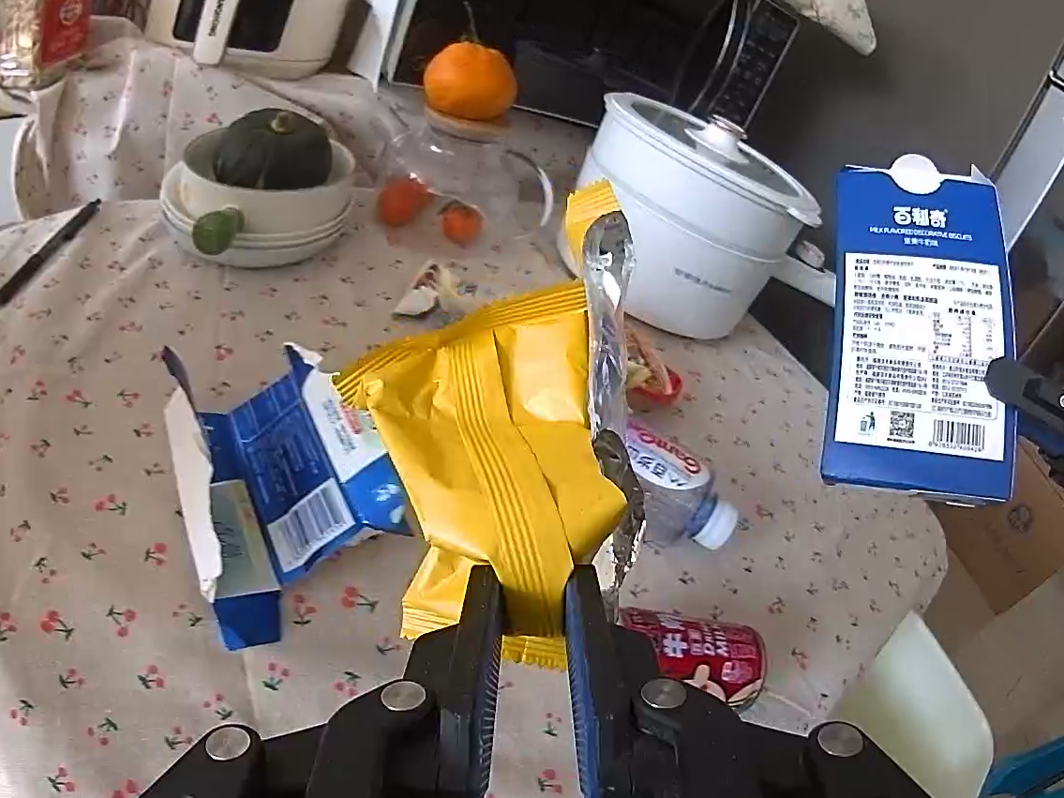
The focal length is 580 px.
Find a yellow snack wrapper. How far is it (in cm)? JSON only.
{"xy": [502, 443], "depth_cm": 12.9}
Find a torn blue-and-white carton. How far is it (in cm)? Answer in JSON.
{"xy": [273, 461], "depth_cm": 28.8}
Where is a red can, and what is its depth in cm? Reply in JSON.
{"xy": [695, 649], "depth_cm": 25.5}
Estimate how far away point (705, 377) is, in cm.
52.7
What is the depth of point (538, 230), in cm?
60.6
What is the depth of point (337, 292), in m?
0.428
